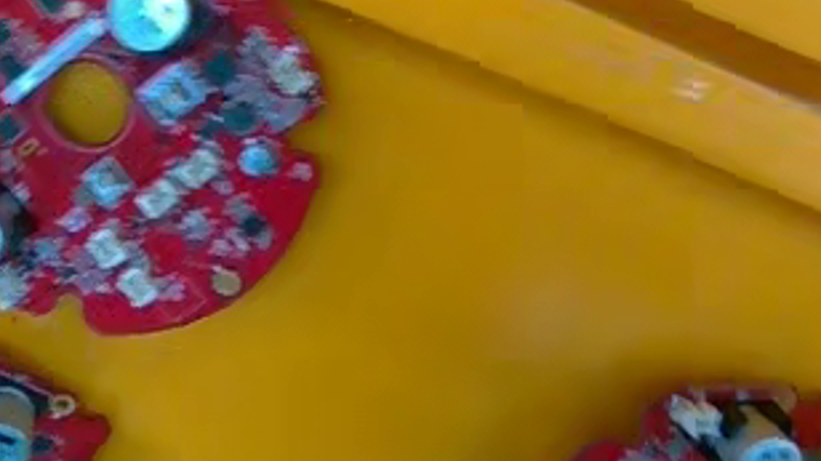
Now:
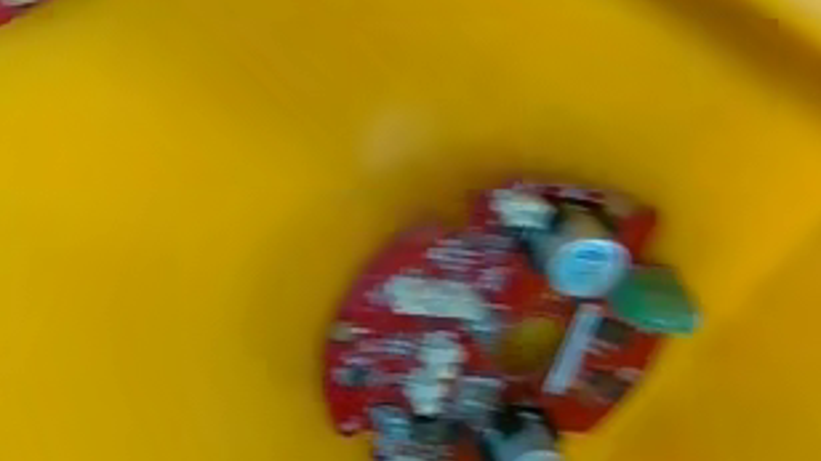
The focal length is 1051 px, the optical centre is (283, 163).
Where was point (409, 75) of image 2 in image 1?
[572, 305]
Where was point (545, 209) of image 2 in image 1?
[719, 416]
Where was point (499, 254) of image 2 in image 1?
[680, 459]
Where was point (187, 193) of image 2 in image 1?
[381, 431]
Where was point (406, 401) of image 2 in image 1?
out of view
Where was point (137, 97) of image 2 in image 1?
[328, 353]
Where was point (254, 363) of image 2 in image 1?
out of view
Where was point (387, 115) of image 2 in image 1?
[557, 342]
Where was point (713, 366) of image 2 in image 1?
out of view
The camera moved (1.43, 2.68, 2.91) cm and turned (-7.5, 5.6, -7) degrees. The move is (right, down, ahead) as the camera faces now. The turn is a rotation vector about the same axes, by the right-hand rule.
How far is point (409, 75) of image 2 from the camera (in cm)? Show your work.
In image 1: (572, 305)
Lens distortion: small
Corrected for the turn = (572, 305) rotated by (7.5, -5.6, 7) degrees = (451, 192)
Disparity in y = 192 - 75 = 117 px
Pixels from centre = 192 - 163 = 29 px
Depth = (focal length * move down - pixels from centre * move ahead) / disparity = (1051 * 2.68 - 29 * 2.91) / 117 = (2816.68 - 84.39) / 117 = 2732.29 / 117 = 23.4 cm
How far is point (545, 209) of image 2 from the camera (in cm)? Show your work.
In image 1: (719, 416)
Lens distortion: small
Corrected for the turn = (719, 416) rotated by (7.5, -5.6, 7) degrees = (570, 310)
Disparity in y = 310 - 209 = 101 px
Pixels from centre = 310 - 163 = 147 px
Depth = (focal length * move down - pixels from centre * move ahead) / disparity = (1051 * 2.68 - 147 * 2.91) / 101 = (2816.68 - 427.77) / 101 = 2388.91 / 101 = 23.7 cm
